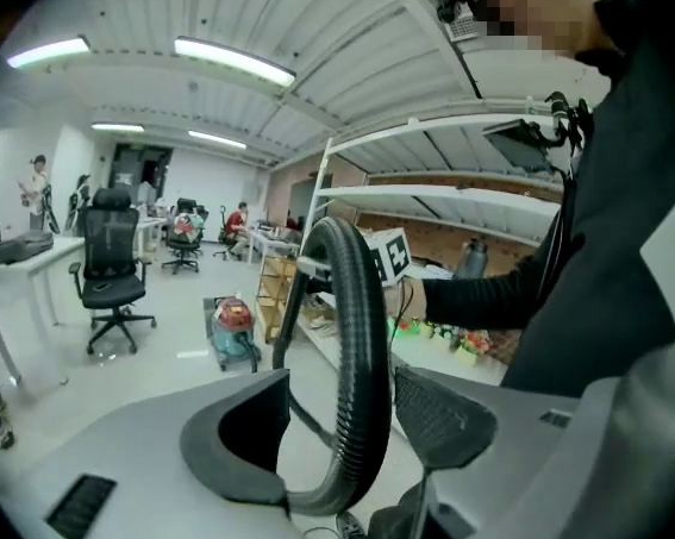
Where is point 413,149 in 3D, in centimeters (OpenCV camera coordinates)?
(56.2, -91.9, 117.2)

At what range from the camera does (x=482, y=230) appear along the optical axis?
108.4cm

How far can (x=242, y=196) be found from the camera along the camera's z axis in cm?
525.9

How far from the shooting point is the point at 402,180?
1.678 m

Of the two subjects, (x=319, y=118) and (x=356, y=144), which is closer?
(x=356, y=144)

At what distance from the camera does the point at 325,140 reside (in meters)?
3.001

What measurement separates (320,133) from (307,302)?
3288mm

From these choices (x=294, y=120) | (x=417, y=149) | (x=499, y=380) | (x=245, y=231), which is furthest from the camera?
(x=245, y=231)

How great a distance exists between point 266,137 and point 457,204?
4505 millimetres

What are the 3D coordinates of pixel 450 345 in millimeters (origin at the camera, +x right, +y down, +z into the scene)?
(692, 461, 931)

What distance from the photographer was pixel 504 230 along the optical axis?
94.4 cm

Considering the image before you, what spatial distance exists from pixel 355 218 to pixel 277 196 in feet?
10.948

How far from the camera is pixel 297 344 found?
5.468ft

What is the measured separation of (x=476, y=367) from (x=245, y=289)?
2.886 meters

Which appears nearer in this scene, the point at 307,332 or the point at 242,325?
the point at 242,325

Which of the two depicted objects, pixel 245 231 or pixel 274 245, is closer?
pixel 274 245

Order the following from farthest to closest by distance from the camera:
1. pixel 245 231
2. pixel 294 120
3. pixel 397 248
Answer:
1. pixel 245 231
2. pixel 294 120
3. pixel 397 248

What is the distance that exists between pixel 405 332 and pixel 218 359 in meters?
1.343

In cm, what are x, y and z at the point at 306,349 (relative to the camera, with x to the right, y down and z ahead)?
(-30.4, 76.8, 163.4)

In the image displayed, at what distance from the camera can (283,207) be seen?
163.89 inches

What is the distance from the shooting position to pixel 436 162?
4.063ft

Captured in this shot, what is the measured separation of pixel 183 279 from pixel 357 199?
2.785 metres

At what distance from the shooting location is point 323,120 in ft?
7.784
